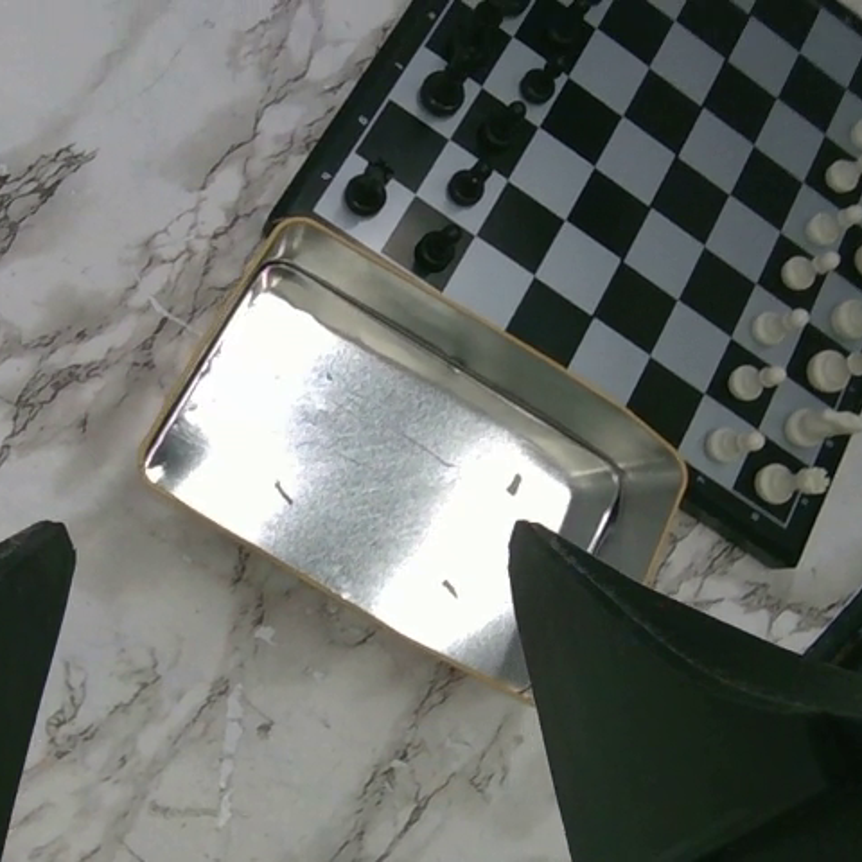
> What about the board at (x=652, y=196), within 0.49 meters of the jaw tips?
yes
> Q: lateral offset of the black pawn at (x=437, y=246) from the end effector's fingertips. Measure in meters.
right by 0.06 meters
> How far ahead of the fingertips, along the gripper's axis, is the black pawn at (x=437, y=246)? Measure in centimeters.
19 centimeters
